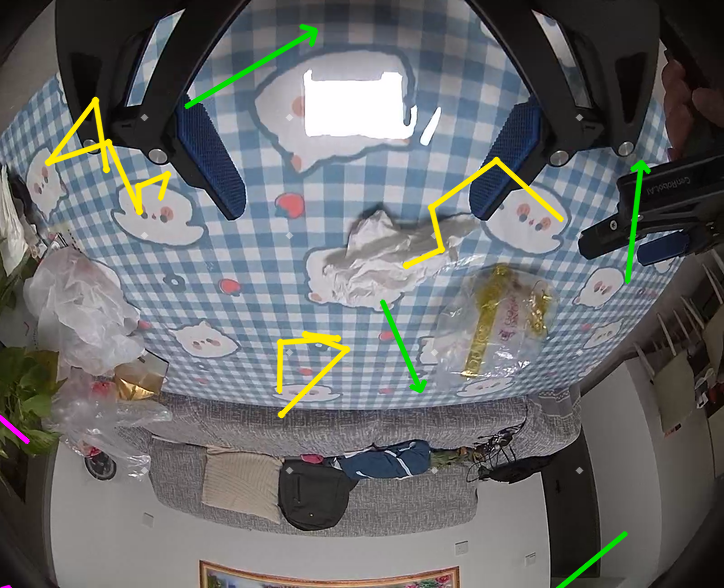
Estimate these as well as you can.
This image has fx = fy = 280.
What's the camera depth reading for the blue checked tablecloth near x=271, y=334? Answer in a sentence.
I'd estimate 32.4 cm.
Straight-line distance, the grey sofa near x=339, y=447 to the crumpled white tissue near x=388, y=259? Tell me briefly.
Estimated: 95.6 cm.
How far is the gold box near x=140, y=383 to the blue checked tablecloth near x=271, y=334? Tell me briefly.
Around 26.1 cm.
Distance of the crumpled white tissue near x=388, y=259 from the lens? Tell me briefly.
Approximately 20.8 cm.
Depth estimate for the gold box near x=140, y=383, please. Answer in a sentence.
The depth is 33.1 cm.
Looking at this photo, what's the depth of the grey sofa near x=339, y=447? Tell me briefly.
Maybe 94.2 cm.
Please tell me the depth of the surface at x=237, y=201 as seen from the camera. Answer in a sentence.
It's roughly 10.5 cm from the lens.
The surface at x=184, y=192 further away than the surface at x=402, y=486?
No
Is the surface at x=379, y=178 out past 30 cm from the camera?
No
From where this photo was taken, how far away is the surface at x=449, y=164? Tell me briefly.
Estimated at 17.9 cm.
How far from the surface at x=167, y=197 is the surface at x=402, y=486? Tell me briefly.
Just about 152.0 cm.
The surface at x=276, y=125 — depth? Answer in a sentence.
I'd say 15.7 cm.
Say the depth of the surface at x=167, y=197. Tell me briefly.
Approximately 18.7 cm.
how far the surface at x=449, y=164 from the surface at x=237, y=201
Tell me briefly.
roughly 15.0 cm
